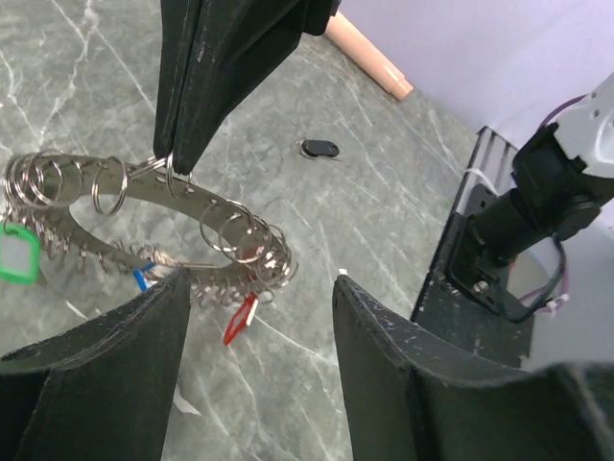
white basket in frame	NO
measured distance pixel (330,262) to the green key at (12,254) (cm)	25
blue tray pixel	no blue tray visible
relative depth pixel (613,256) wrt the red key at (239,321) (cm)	36
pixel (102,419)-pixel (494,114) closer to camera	pixel (102,419)
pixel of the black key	(318,149)
